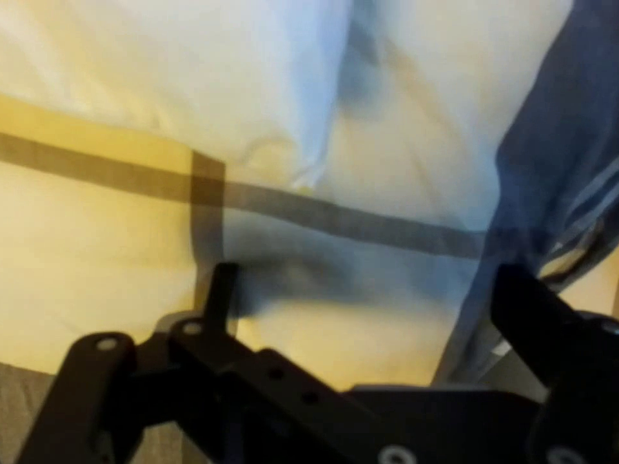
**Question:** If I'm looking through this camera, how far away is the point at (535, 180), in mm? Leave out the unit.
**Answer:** 148

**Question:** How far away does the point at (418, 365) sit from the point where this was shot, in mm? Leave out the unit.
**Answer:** 171

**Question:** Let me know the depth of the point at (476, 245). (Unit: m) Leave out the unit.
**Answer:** 0.155

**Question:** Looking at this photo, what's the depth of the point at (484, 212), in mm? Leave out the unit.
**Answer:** 149

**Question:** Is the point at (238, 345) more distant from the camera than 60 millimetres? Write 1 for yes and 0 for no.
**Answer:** 1

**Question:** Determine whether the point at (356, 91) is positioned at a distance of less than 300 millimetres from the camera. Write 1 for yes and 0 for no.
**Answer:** 1

